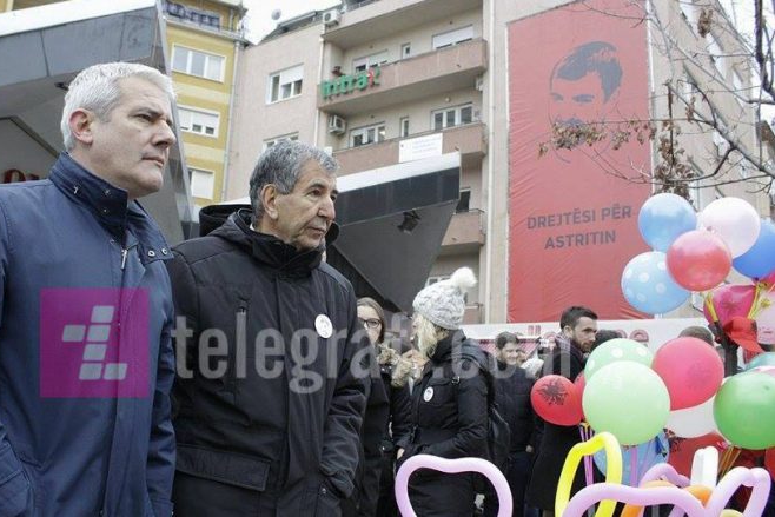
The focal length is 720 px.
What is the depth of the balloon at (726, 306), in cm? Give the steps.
Endpoints: (703, 302), (754, 302)
Actual size ≈ 29.3 cm
Size in pixels = 754 - 703 = 51 px
Depth = focal length · actual size / size in pixels = 720 · 29.3 / 51 = 413.6 cm
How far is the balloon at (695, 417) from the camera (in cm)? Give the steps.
Endpoints: (665, 427), (713, 414)
Actual size ≈ 26.2 cm
Size in pixels = √((713 - 665)² + (427 - 414)²) = 50 px
Depth = focal length · actual size / size in pixels = 720 · 26.2 / 50 = 377.3 cm
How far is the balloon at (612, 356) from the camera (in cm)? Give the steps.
Endpoints: (584, 369), (653, 353)
Actual size ≈ 37.2 cm
Size in pixels = √((653 - 584)² + (369 - 353)²) = 71 px
Depth = focal length · actual size / size in pixels = 720 · 37.2 / 71 = 377.2 cm
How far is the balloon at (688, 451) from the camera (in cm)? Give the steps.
Endpoints: (671, 465), (716, 432)
Actual size ≈ 33.9 cm
Size in pixels = √((716 - 671)² + (465 - 432)²) = 56 px
Depth = focal length · actual size / size in pixels = 720 · 33.9 / 56 = 435.9 cm
